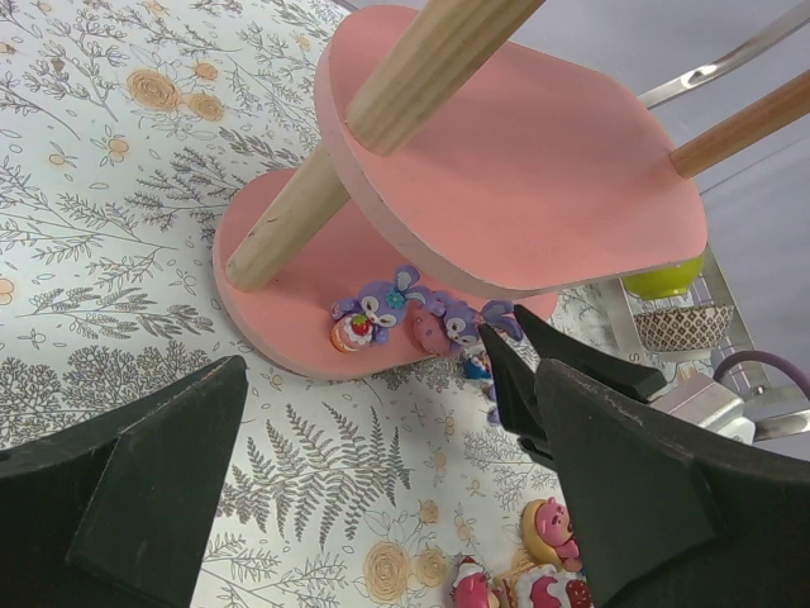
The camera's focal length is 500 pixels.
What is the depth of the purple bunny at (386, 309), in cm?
35.4
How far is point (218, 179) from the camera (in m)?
0.396
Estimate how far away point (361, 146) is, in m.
0.216
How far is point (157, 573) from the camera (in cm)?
9.6
